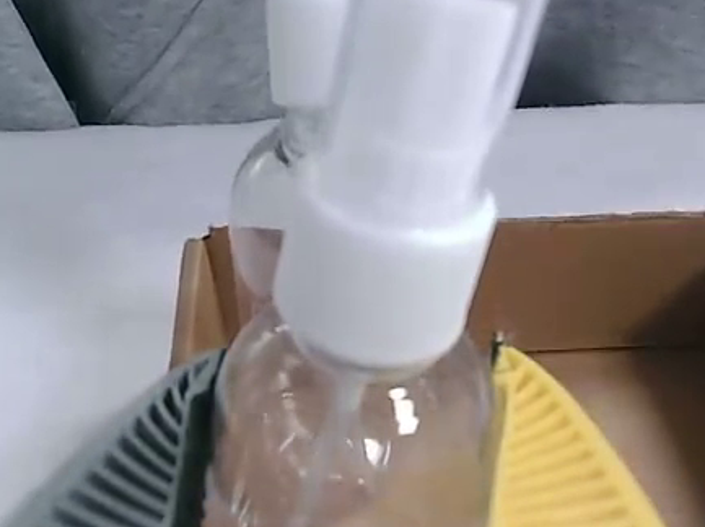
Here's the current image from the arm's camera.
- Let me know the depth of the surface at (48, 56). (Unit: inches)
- 15.8 inches
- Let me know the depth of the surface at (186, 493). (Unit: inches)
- 3.9 inches
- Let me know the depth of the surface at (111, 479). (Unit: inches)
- 3.8 inches
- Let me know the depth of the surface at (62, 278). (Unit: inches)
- 12.6 inches
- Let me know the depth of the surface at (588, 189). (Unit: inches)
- 16.0 inches
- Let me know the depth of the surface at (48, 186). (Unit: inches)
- 14.7 inches
